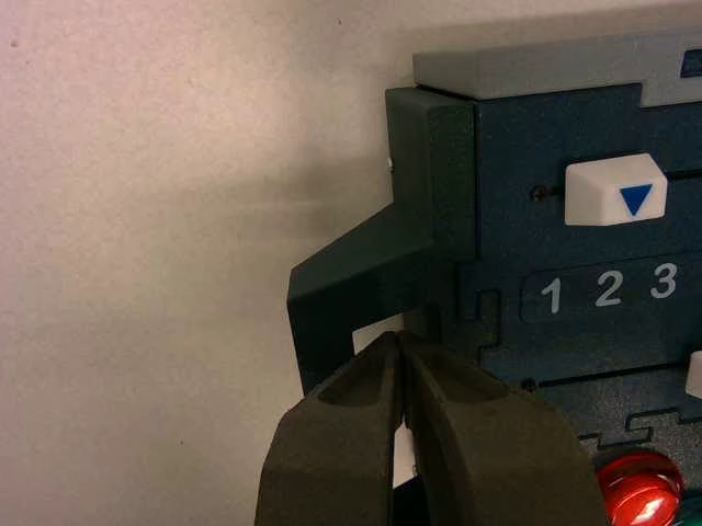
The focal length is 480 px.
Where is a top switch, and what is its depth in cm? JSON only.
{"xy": [615, 186], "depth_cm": 8.8}
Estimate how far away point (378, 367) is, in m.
0.107
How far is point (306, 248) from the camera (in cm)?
19.2
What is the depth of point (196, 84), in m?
0.163
